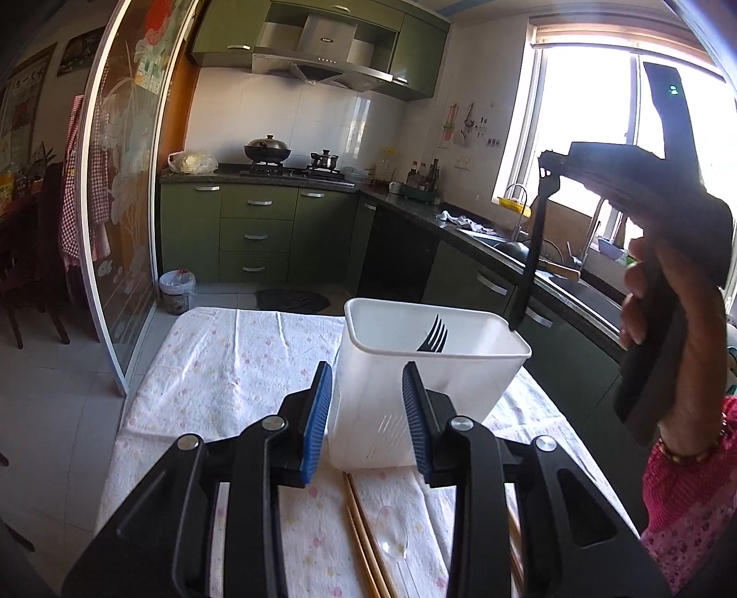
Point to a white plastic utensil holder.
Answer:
[429, 368]

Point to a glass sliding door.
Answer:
(125, 207)

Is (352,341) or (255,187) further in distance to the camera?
(255,187)

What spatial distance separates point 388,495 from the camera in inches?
8.64

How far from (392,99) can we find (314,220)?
1342 millimetres

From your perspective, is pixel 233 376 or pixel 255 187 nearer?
pixel 233 376

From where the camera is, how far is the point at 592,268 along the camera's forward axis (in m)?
0.938

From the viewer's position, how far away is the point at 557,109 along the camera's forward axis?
103.7 centimetres

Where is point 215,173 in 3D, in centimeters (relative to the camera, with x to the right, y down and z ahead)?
(-93.9, -80.0, 145.4)

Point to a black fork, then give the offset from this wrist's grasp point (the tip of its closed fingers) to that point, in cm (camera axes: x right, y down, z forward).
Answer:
[434, 335], offset (5.4, -0.8, 8.8)

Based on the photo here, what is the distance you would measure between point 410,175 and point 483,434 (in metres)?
2.005

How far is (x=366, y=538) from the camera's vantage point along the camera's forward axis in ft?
0.578

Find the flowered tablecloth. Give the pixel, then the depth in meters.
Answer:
[240, 368], 0.325 meters

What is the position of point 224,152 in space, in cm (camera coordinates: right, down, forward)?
(-105.9, -110.9, 171.1)

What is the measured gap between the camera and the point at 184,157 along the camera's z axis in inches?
50.12

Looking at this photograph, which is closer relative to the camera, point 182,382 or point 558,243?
point 182,382

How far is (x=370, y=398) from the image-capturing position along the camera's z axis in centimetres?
18.3

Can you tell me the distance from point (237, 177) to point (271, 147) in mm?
312

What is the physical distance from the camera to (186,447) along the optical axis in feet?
0.199

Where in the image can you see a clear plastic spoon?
(394, 538)

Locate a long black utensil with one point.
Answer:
[530,258]

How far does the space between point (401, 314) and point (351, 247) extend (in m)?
1.721

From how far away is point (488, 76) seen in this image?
1278mm
